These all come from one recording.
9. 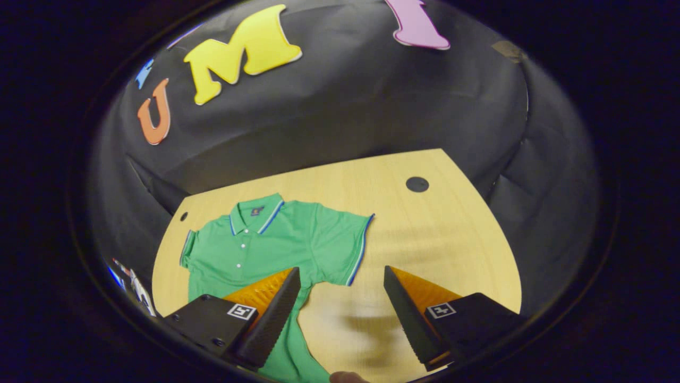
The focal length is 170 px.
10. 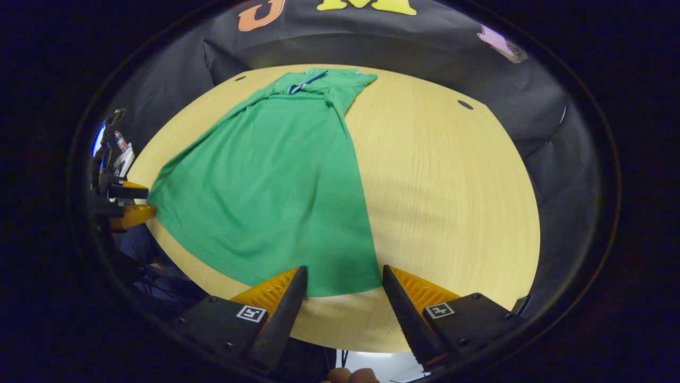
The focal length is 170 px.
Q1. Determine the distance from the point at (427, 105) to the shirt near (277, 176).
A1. Approximately 0.36 m.

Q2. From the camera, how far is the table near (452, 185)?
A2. Around 0.19 m.

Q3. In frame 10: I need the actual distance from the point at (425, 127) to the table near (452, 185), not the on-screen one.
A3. Best guess: 0.13 m.

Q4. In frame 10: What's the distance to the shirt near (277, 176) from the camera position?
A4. I'd say 0.18 m.

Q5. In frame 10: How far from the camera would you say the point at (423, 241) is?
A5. It's roughly 0.15 m from the lens.

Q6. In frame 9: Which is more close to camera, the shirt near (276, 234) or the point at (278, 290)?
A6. I'd say the point at (278, 290).

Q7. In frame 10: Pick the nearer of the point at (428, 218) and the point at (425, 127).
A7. That's the point at (428, 218).

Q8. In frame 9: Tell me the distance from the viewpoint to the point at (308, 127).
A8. About 0.40 m.

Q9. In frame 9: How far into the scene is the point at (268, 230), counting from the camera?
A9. Approximately 0.35 m.

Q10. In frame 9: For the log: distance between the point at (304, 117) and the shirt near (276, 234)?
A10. 0.32 m or so.

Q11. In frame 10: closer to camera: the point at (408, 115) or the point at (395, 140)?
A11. The point at (395, 140).

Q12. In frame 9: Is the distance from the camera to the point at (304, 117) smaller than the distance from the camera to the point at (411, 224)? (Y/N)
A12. N

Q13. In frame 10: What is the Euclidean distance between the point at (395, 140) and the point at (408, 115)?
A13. Straight line: 0.10 m.

